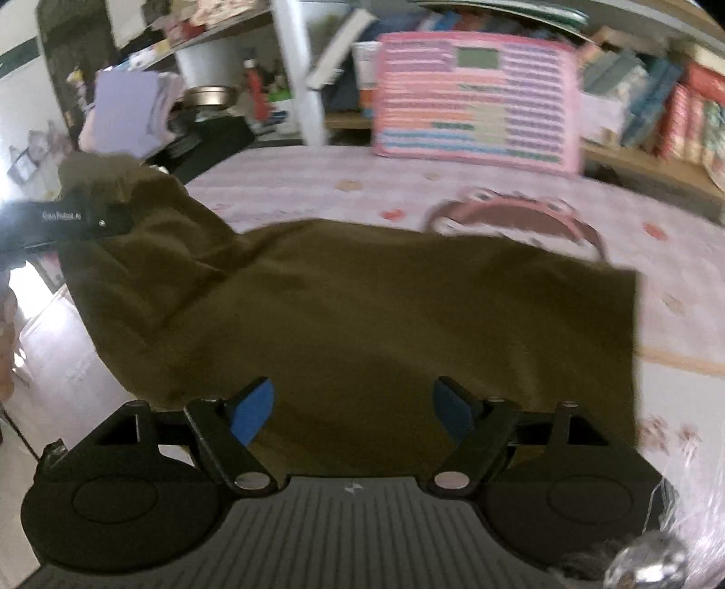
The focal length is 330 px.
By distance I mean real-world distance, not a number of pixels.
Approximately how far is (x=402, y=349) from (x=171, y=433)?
0.150m

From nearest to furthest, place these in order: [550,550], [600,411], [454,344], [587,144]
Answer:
[550,550] < [600,411] < [454,344] < [587,144]

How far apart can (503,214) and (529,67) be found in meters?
0.262

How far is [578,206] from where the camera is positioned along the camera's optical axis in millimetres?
326

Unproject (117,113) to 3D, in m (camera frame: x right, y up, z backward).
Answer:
(-0.464, 0.374, -0.477)

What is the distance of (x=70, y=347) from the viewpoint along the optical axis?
280 millimetres

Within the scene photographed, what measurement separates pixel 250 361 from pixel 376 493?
0.512 feet

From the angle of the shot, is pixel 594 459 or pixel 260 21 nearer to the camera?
pixel 594 459

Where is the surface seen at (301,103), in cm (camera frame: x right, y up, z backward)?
(-8.7, 35.6, -52.9)

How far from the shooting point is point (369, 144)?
0.545 m

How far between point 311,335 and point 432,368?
0.079m

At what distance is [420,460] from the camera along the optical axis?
0.156m

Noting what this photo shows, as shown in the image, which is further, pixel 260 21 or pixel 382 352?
pixel 260 21

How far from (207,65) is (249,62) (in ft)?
0.970

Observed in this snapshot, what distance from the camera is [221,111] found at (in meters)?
0.682

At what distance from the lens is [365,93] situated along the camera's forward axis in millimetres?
489

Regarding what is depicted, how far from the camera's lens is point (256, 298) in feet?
0.781

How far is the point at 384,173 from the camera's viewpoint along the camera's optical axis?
1.435ft

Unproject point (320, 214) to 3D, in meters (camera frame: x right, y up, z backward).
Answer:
(-0.034, 0.101, -0.379)

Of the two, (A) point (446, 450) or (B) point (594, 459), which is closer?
(B) point (594, 459)

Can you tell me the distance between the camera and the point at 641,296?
214 millimetres

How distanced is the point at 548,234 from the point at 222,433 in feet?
1.100

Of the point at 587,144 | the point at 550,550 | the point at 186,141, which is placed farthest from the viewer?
the point at 186,141
